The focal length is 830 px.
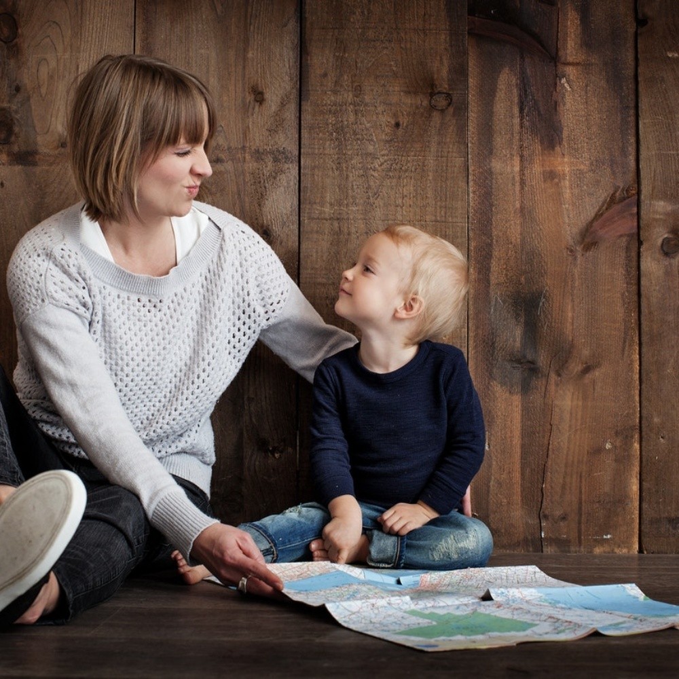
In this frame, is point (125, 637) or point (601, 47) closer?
point (125, 637)

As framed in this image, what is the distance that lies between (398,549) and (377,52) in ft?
3.23

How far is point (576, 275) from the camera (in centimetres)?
171

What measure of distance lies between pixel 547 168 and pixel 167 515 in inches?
40.6

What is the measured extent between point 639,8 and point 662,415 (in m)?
0.83

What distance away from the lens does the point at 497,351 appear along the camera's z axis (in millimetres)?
1714

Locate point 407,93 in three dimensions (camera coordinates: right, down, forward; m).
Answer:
(0.14, -0.50, 1.71)

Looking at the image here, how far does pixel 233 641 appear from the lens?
3.41ft

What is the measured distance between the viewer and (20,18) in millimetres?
1694

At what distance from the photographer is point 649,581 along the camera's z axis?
140cm

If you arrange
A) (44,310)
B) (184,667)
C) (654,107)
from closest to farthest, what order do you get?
(184,667) < (44,310) < (654,107)

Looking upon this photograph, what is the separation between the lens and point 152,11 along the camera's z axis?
1.70 m

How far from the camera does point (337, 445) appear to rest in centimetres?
157

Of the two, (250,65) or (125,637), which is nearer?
(125,637)

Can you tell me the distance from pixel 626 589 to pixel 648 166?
87 cm

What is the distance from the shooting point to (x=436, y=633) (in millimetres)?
1032

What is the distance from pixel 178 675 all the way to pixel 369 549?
0.62 m

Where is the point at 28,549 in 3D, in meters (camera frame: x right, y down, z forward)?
(-0.35, 0.24, 0.94)

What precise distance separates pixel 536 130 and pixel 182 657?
4.04ft

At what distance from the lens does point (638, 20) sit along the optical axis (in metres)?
1.70

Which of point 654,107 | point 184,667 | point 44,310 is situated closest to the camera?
point 184,667

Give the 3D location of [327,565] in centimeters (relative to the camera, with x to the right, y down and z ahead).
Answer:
(-2, 37, 138)

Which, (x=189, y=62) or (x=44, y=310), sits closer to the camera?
(x=44, y=310)
